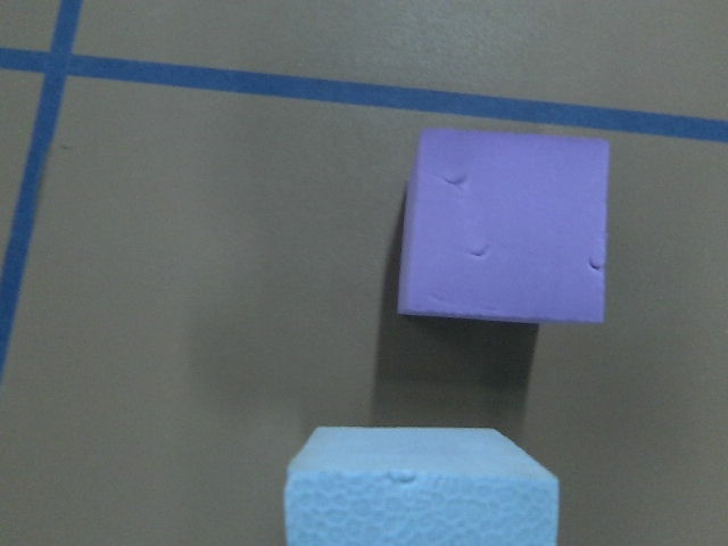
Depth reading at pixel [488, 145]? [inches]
6.6 inches.

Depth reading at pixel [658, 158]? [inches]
9.0 inches.

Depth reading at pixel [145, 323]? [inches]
8.8 inches.

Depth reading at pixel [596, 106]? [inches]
9.1 inches.

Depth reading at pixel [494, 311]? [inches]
6.4 inches.

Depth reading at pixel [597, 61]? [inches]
9.2 inches.

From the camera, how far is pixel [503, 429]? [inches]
8.6 inches.

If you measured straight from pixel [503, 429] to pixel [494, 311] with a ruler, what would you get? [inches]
3.1 inches.

